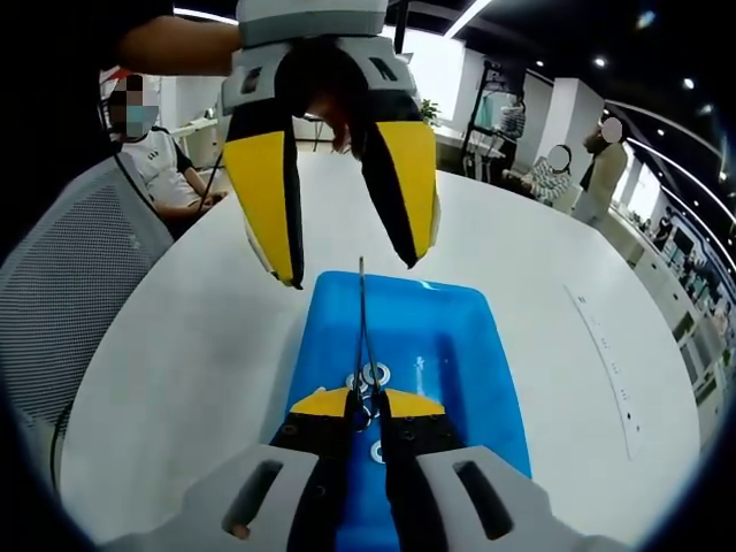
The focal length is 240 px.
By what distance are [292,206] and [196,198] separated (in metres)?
0.96

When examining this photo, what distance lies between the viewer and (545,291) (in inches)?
10.79

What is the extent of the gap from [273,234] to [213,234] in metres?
0.28

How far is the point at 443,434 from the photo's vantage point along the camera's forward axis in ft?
0.22

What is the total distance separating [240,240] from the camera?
0.871ft

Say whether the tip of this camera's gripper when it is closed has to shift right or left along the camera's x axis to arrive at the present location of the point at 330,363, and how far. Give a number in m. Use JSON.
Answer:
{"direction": "left", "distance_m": 0.032}

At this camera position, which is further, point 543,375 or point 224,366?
point 543,375

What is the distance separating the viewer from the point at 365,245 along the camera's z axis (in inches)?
11.34

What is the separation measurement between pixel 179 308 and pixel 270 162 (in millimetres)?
199

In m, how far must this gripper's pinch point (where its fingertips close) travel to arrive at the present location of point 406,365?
0.05

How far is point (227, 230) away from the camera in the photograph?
27.9cm

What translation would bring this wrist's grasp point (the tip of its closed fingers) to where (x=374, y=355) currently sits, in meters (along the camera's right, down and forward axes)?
(0.000, -0.007, 0.050)

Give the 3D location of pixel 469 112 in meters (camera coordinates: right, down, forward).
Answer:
(1.677, -2.830, 3.076)

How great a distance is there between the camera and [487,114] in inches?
50.35

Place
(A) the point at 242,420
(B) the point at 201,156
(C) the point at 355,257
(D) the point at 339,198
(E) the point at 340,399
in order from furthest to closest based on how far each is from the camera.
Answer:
1. (B) the point at 201,156
2. (D) the point at 339,198
3. (C) the point at 355,257
4. (A) the point at 242,420
5. (E) the point at 340,399

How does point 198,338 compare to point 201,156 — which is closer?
point 198,338

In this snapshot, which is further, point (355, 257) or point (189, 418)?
point (355, 257)

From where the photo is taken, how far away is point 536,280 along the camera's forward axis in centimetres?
29.1

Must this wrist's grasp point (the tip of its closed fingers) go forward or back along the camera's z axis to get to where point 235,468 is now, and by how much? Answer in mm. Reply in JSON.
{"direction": "back", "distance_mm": 82}

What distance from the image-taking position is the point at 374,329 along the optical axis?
0.19 meters

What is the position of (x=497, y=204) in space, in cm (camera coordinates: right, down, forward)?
(30.4, -18.4, 50.0)

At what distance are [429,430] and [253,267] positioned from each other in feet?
0.74

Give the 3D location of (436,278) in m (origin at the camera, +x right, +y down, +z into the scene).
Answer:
(0.073, -0.003, 0.258)

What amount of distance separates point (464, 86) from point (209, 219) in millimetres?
4401

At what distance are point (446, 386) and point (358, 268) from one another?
0.482 ft

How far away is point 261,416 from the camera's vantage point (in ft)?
0.43

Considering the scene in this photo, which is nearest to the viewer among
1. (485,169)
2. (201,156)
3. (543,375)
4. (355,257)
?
(543,375)
